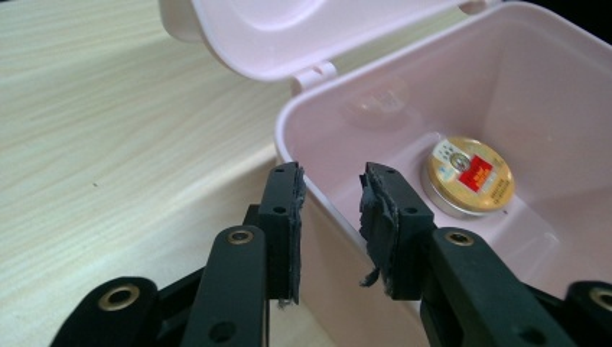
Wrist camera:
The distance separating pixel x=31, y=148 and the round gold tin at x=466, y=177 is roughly 33.9 centimetres.
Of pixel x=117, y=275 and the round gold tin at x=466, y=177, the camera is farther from the round gold tin at x=466, y=177.
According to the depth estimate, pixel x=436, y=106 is 26.0 centimetres from the camera.
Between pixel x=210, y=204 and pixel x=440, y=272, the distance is 19.6 centimetres.
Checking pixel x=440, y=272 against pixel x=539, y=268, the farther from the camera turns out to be pixel x=539, y=268.
